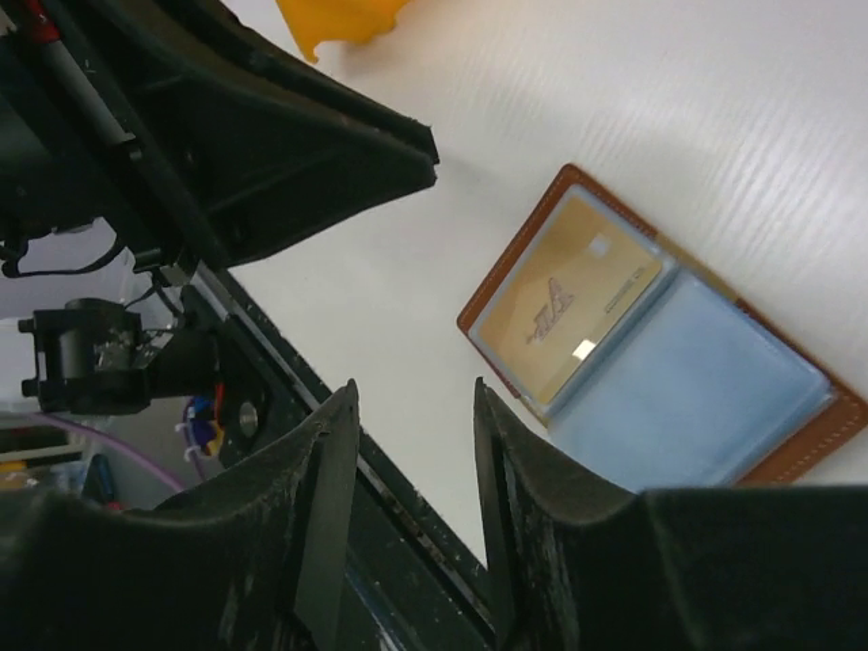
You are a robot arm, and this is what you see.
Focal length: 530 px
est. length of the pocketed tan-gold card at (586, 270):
8.5 centimetres
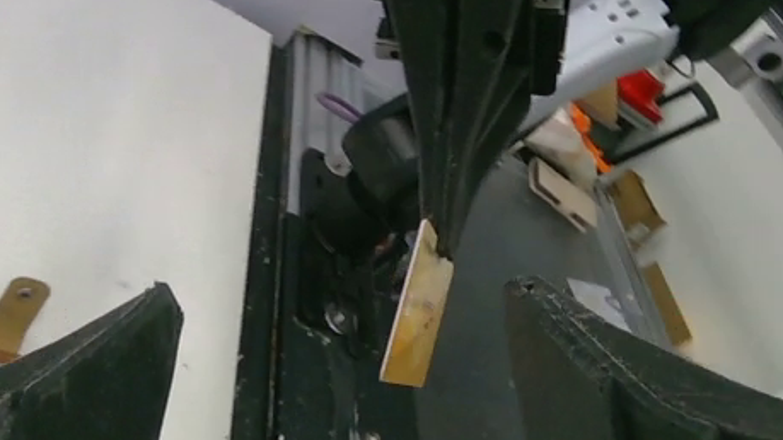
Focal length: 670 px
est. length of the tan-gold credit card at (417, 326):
5.0 centimetres
